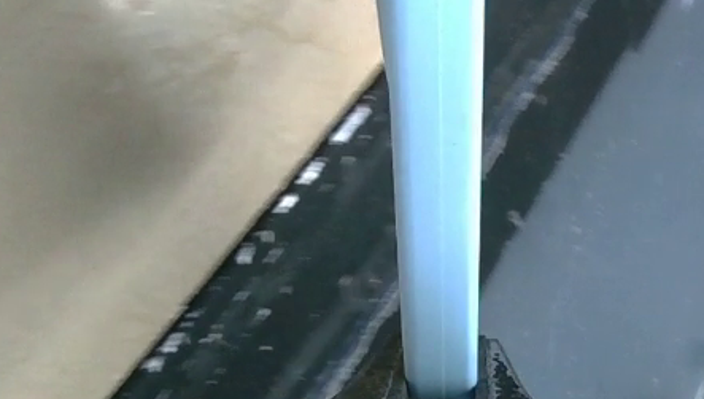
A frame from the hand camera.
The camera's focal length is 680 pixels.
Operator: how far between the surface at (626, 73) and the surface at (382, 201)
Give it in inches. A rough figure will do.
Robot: Roughly 8 in
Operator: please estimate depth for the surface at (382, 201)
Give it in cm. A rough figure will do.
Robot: Roughly 26 cm
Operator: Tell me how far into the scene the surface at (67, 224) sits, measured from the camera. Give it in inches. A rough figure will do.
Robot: Roughly 7 in
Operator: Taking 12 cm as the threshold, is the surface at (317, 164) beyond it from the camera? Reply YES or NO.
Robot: YES
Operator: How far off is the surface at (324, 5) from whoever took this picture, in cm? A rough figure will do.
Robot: Roughly 23 cm
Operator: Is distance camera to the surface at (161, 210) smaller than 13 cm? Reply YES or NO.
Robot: NO
